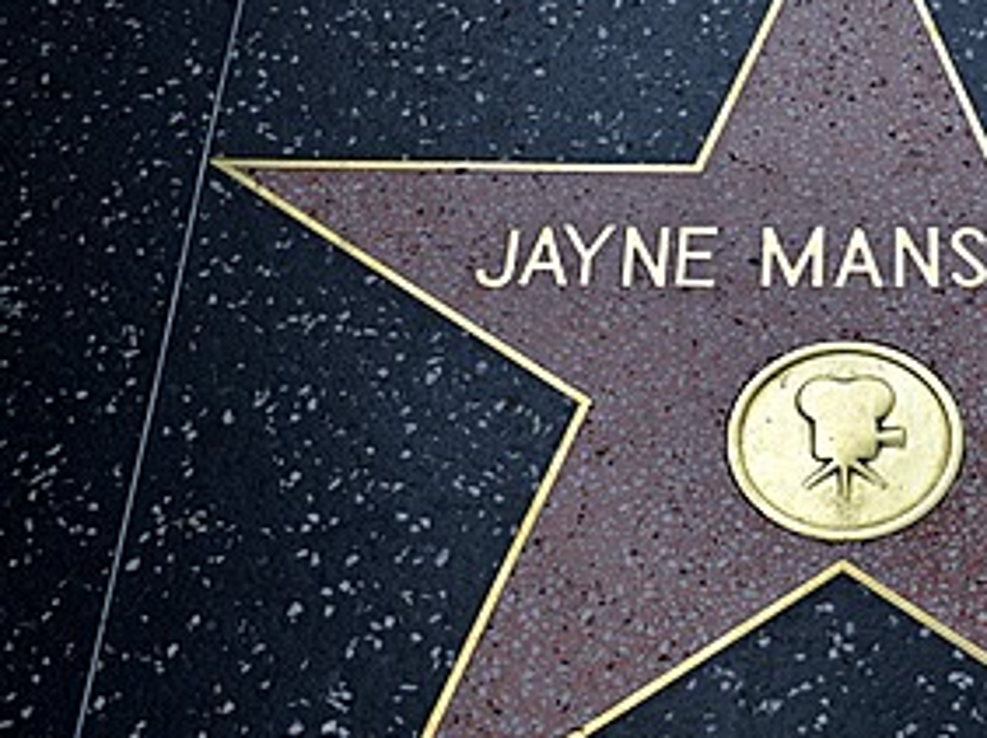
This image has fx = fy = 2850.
how wide the brass medallion at <845, 442> is? 0.16 metres
